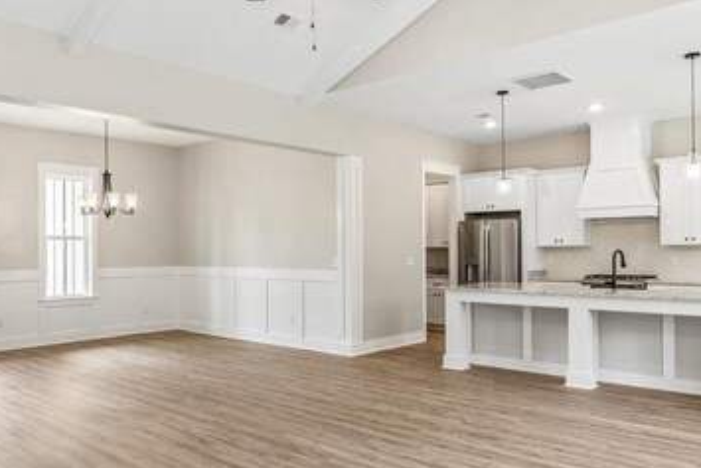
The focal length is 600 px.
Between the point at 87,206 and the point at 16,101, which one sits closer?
the point at 16,101

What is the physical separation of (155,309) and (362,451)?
21.8 feet

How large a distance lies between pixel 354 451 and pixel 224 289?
5.78 m

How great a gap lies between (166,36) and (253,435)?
3287mm

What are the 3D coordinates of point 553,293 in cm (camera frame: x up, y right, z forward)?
(-57, 188, 579)

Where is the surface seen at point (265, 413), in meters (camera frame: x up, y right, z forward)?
(-1.44, -0.69, 4.72)

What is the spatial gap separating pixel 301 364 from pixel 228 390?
1399 millimetres

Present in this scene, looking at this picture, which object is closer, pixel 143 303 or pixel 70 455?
pixel 70 455

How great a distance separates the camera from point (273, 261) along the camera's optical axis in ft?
27.8

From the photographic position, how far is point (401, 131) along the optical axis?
816 centimetres

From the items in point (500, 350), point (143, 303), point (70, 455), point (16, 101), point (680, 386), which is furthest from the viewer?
point (143, 303)

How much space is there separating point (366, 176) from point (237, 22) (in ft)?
9.37

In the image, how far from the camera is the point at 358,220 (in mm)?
7401

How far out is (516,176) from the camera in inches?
340

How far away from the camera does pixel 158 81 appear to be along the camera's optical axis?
5.25 meters

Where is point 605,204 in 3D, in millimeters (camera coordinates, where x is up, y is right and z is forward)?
(351, 3145, 7822)

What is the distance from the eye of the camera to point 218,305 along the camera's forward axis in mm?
9303

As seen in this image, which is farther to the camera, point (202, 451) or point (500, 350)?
point (500, 350)

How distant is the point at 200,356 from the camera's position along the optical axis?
7.28 metres

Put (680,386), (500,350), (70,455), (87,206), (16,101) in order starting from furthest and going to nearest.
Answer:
(87,206)
(500,350)
(680,386)
(16,101)
(70,455)

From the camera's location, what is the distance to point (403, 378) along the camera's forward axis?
6026mm

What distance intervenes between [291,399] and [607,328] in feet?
10.0

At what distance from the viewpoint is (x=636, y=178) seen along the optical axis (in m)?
7.71
